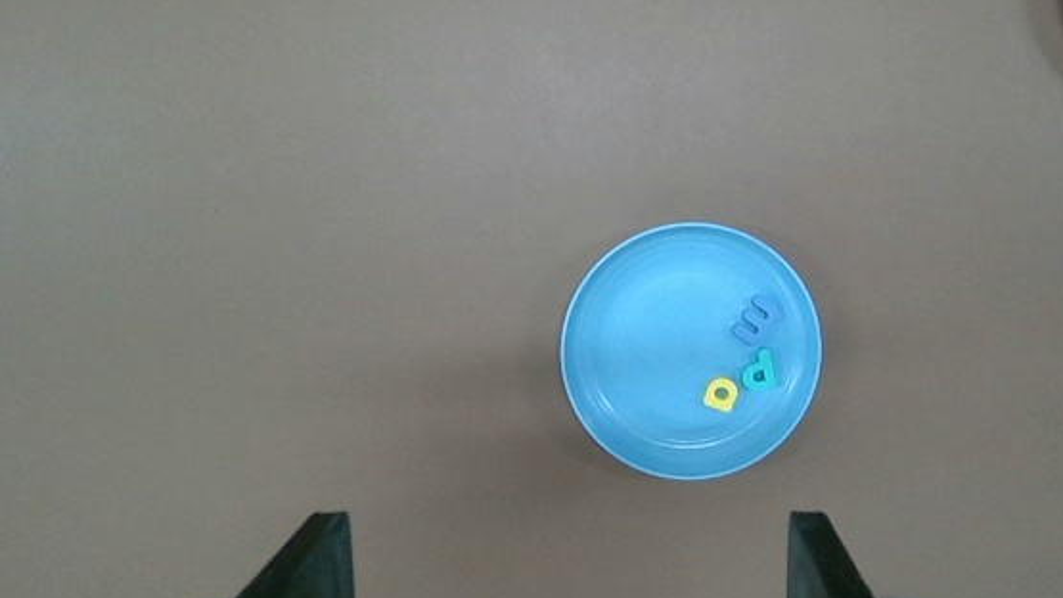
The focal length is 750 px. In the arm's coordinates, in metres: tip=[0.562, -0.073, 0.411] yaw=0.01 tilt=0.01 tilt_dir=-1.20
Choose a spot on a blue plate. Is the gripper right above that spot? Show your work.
Blue plate: pixel (692, 330)
Going straight down, the gripper lands at: (603, 277)
Gap right in the image ≈ 0.068 m
Gap up in the image ≈ -0.046 m
Image right, in the arm's axes = (cos(yaw), sin(yaw)) = (cos(0.01), sin(0.01)) = (1.000, 0.010)
Image up, in the arm's axes = (-sin(yaw), cos(yaw)) = (-0.010, 1.000)
Move = gap right · image right + gap up · image up = 0.068 · (1.000, 0.010) + (-0.046) · (-0.010, 1.000) = (0.068, -0.045) m
New position = tip + move = (0.562, -0.073) + (0.068, -0.045) = (0.630, -0.118) m
Length of the move = √(0.068² + (-0.045)²) = 0.082 m
Lined up (within 0.02 m)? 0.082 ≥ 0.02, so no
